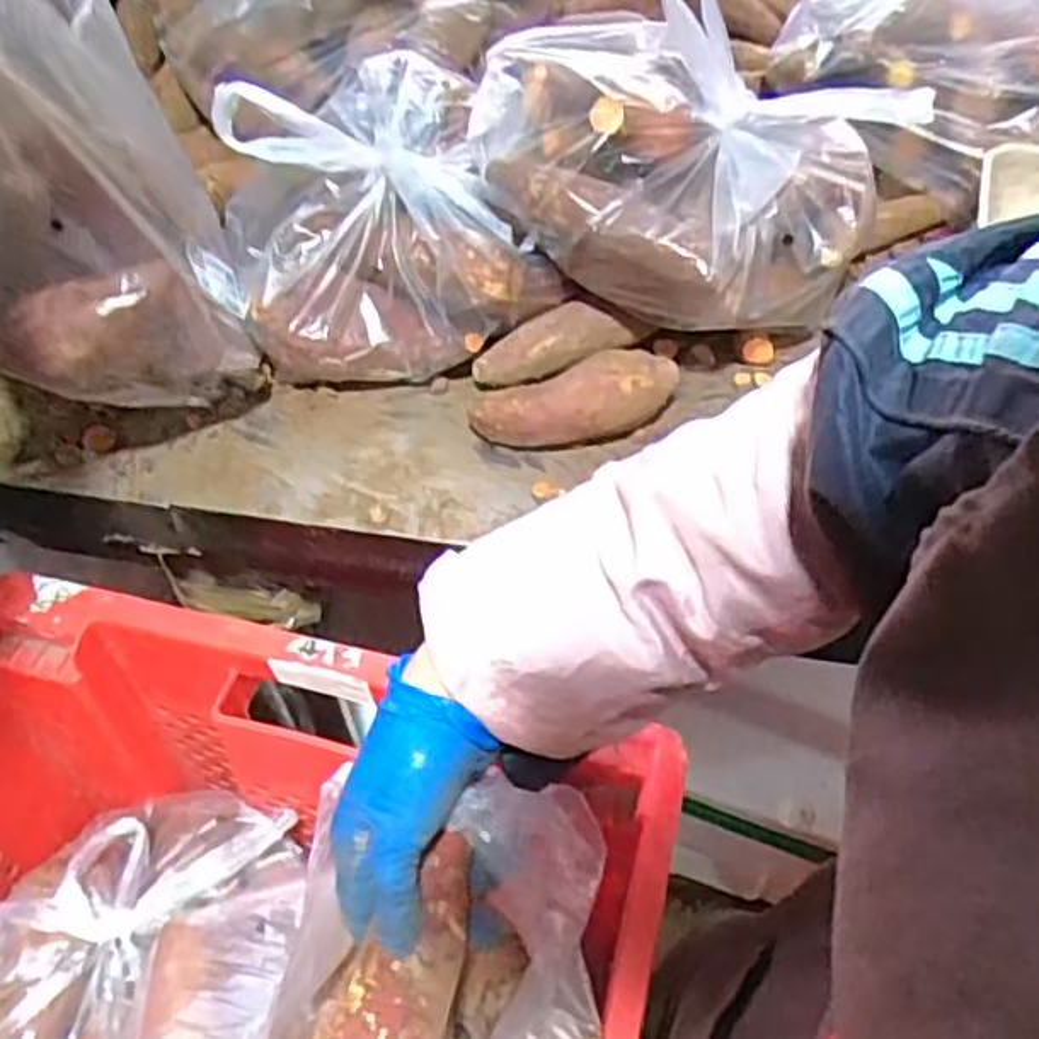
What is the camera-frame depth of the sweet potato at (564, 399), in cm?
65.3
